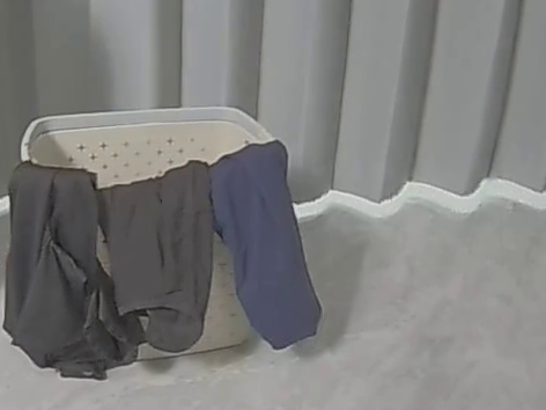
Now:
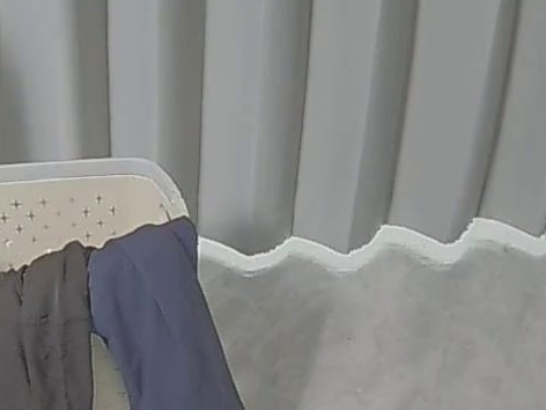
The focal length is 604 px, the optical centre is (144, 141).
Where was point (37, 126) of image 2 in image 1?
[122, 93]
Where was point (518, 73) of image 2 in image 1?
[522, 52]
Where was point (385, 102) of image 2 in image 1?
[412, 74]
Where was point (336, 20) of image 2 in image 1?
[371, 4]
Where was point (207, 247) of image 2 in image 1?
hidden
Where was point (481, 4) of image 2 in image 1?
out of view
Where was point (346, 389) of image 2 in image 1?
[388, 300]
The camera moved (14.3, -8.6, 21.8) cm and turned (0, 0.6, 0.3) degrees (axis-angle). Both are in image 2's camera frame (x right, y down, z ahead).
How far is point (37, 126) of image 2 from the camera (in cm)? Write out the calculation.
Match in image 1: (122, 93)
Lens distortion: small
With the camera's turn undone = (122, 93) rotated by (0, -0.6, -0.3) degrees = (115, 93)
Shift in x = 115 - 37 = 78 px
Pixels from centre = 115 - 144 = -29 px
Depth = (focal length · move right - pixels from centre · move ahead) / shift = (604 · 14.3 - (-29) · 21.8) / 78 = (8637.2 - (-632.2)) / 78 = 9269.4 / 78 = 118.8 cm
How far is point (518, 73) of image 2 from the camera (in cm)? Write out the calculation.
Match in image 1: (522, 52)
Lens distortion: too large to triangulate
Estimated depth ≈ 116.0 cm
